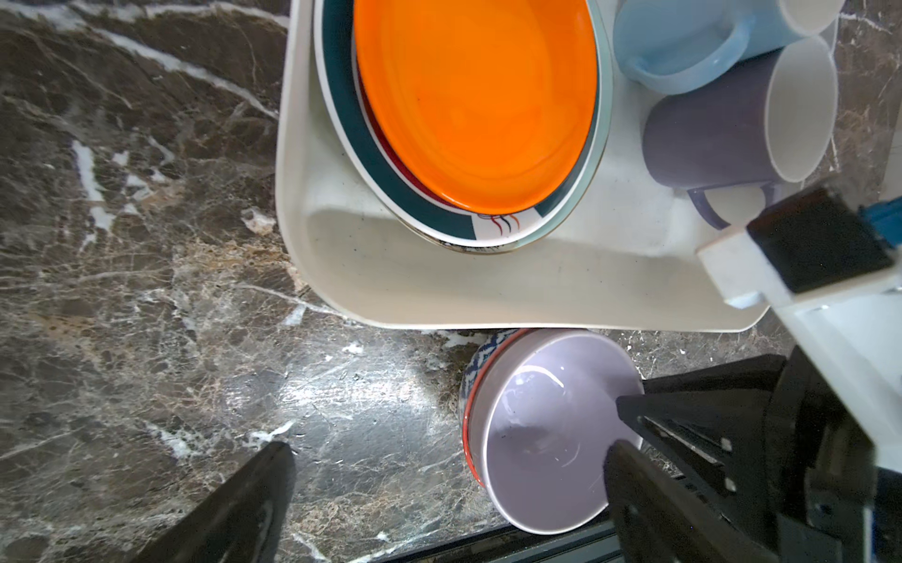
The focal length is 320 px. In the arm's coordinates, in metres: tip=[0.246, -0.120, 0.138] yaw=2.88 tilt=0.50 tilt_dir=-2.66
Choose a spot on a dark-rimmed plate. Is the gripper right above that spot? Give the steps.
Dark-rimmed plate: pixel (374, 162)
Where the gripper would land: (371, 335)
Gap right in the image ~ -0.003 m
Gap up in the image ~ 0.099 m
Image right, in the arm's axes = (cos(yaw), sin(yaw)) = (cos(2.88), sin(2.88)) = (-0.966, 0.259)
Image up, in the arm's axes = (-sin(yaw), cos(yaw)) = (-0.259, -0.966)
Move = gap right * image right + gap up * image up = -0.003 * (-0.966, 0.259) + 0.099 * (-0.259, -0.966) = (-0.023, -0.096) m
Goal = tip + move = (0.246, -0.120) + (-0.023, -0.096) = (0.223, -0.216) m
Length of the move = sqrt((-0.023)**2 + (-0.096)**2) = 0.099 m
Lined up (within 0.02 m)? 0.099 >= 0.02, so no
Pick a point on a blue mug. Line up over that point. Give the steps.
Blue mug: pixel (684, 53)
Where the gripper would land: (371, 335)
Gap right in the image ~ 0.200 m
Gap up in the image ~ 0.175 m
Image right, in the arm's axes = (cos(yaw), sin(yaw)) = (cos(2.88), sin(2.88)) = (-0.966, 0.259)
Image up, in the arm's axes = (-sin(yaw), cos(yaw)) = (-0.259, -0.966)
Move = gap right * image right + gap up * image up = 0.200 * (-0.966, 0.259) + 0.175 * (-0.259, -0.966) = (-0.239, -0.117) m
Goal = tip + move = (0.246, -0.120) + (-0.239, -0.117) = (0.007, -0.237) m
Length of the move = sqrt((-0.239)**2 + (-0.117)**2) = 0.266 m
Lined up before moving (within 0.02 m)? 0.266 >= 0.02, so no
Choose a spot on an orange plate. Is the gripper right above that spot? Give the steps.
Orange plate: pixel (478, 97)
Where the gripper would land: (371, 335)
Gap right in the image ~ 0.059 m
Gap up in the image ~ 0.137 m
Image right, in the arm's axes = (cos(yaw), sin(yaw)) = (cos(2.88), sin(2.88)) = (-0.966, 0.259)
Image up, in the arm's axes = (-sin(yaw), cos(yaw)) = (-0.259, -0.966)
Move = gap right * image right + gap up * image up = 0.059 * (-0.966, 0.259) + 0.137 * (-0.259, -0.966) = (-0.092, -0.117) m
Goal = tip + move = (0.246, -0.120) + (-0.092, -0.117) = (0.154, -0.237) m
Length of the move = sqrt((-0.092)**2 + (-0.117)**2) = 0.149 m
Lined up (within 0.02 m)? 0.149 >= 0.02, so no
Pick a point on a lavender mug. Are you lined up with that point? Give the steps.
Lavender mug: pixel (718, 136)
Where the gripper would land: (371, 335)
Gap right in the image ~ 0.232 m
Gap up in the image ~ 0.127 m
Image right, in the arm's axes = (cos(yaw), sin(yaw)) = (cos(2.88), sin(2.88)) = (-0.966, 0.259)
Image up, in the arm's axes = (-sin(yaw), cos(yaw)) = (-0.259, -0.966)
Move = gap right * image right + gap up * image up = 0.232 * (-0.966, 0.259) + 0.127 * (-0.259, -0.966) = (-0.257, -0.063) m
Goal = tip + move = (0.246, -0.120) + (-0.257, -0.063) = (-0.011, -0.183) m
Length of the move = sqrt((-0.257)**2 + (-0.063)**2) = 0.265 m
Lined up (within 0.02 m)? 0.265 >= 0.02, so no
